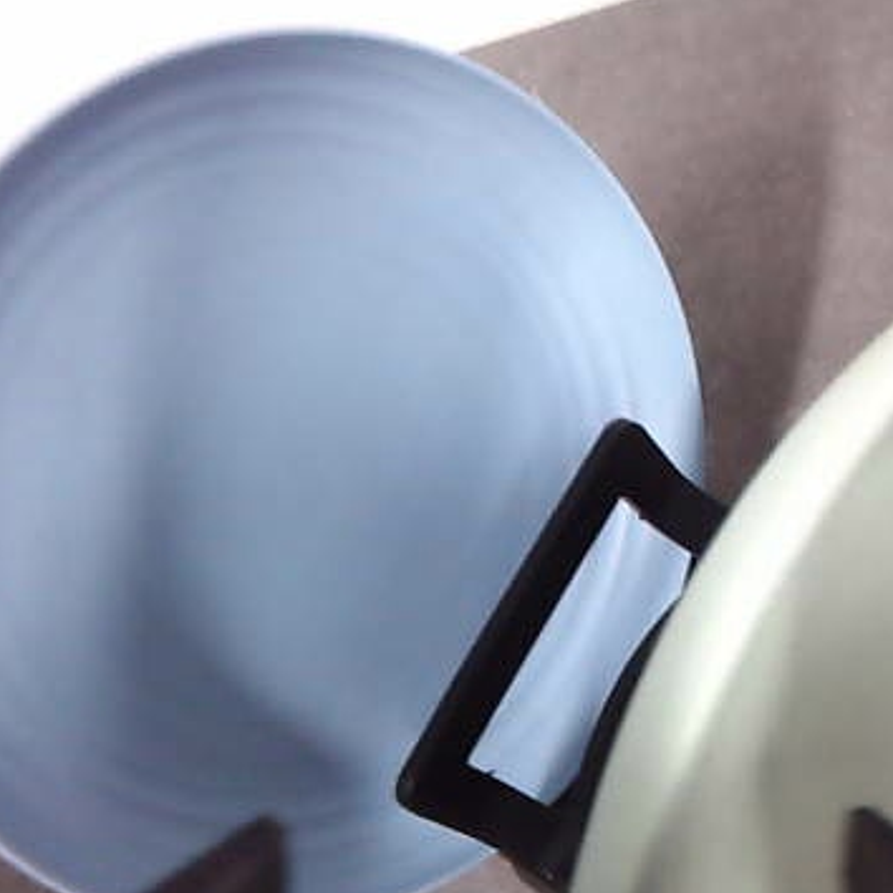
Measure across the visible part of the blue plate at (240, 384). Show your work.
Real size ≈ 19.3 cm
Edge pixels: (25, 869), (475, 65)
Size in the image = √((475 - 25)² + (869 - 65)²) = 921 px
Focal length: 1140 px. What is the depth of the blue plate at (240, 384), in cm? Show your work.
Distance = focal length · real size / size in the image = 1140 · 19.3 / 921 = 23.9 cm
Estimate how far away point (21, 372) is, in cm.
22.9
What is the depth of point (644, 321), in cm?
29.4
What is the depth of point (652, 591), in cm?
31.3
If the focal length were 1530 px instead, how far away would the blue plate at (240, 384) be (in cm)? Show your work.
Distance = focal length · real size / size in the image = 1530 · 19.3 / 921 = 32.1 cm
